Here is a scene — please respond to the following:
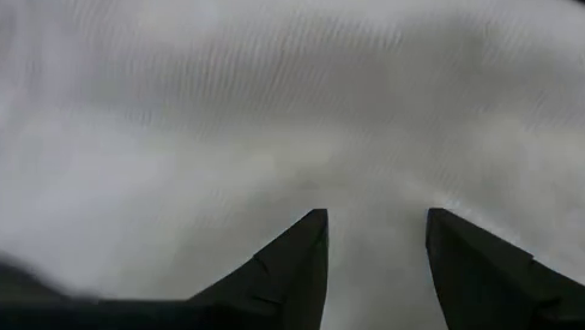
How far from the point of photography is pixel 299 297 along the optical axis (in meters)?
0.067

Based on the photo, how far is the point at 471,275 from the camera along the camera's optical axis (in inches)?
2.85

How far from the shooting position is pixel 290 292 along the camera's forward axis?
6.2cm

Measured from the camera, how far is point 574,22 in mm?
127

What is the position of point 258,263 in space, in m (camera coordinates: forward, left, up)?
(0.073, 0.006, -0.018)

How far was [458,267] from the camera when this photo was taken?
0.256 ft

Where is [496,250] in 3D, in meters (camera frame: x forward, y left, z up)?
(0.074, -0.041, -0.017)

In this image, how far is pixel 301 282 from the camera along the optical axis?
69 millimetres

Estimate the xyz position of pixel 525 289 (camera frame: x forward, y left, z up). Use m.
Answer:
(0.058, -0.037, -0.020)

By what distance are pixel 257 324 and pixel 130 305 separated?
0.015 metres

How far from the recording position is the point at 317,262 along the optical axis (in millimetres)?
83

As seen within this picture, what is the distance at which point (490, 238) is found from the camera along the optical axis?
0.081 metres

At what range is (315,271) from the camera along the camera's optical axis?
3.20 inches
